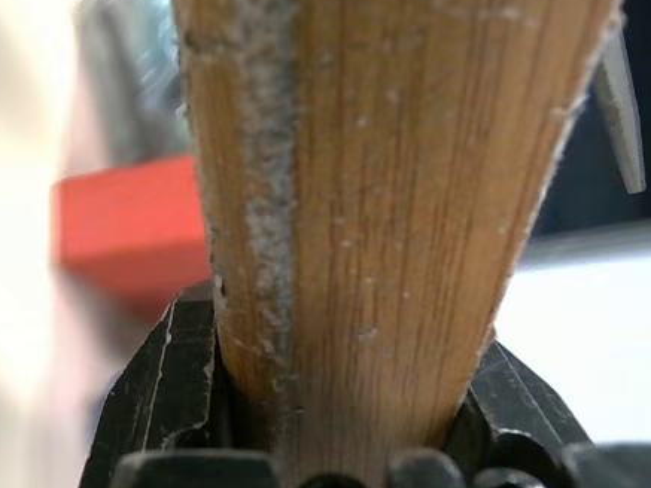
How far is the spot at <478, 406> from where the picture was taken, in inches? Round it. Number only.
3

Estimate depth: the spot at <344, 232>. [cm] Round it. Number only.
6

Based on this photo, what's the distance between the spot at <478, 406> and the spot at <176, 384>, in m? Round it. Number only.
0.03

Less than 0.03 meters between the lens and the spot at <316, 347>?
No.

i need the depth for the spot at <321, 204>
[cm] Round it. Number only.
6

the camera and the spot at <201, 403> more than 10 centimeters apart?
No.

